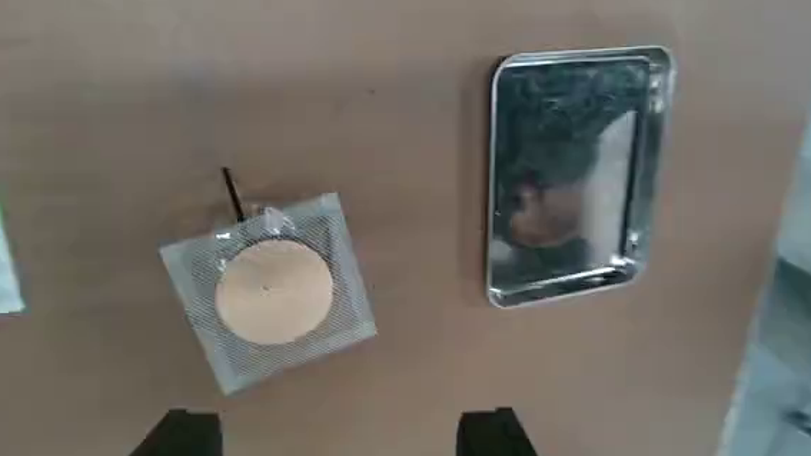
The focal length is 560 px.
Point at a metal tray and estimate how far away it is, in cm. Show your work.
Location: (580, 116)
Opposite edges: (576, 293), (584, 50)
Size in the image = sqrt((584 - 576)^2 + (293 - 50)^2) = 243 px
Actual size ≈ 26.4 cm
Distance from the camera = focal length * actual size / size in the image = 560 * 26.4 / 243 = 60.8 cm
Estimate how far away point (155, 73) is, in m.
0.436
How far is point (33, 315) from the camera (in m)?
0.471
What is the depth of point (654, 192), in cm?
61.4
